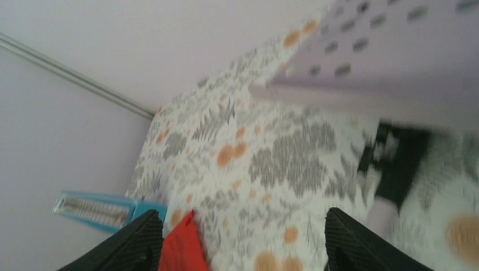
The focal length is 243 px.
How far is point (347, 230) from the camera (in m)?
0.07
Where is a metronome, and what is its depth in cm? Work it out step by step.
Position in the image: (96, 208)
Opposite edges: (106, 231), (111, 195)
Size in pixels = √((111 - 106)² + (231 - 195)²) = 36 px
Actual size ≈ 7.4 cm
Depth = focal length · actual size / size in pixels = 243 · 7.4 / 36 = 50.0 cm
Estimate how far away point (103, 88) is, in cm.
82.3
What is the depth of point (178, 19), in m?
0.52
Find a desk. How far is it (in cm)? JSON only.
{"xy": [346, 139], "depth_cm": 30.4}
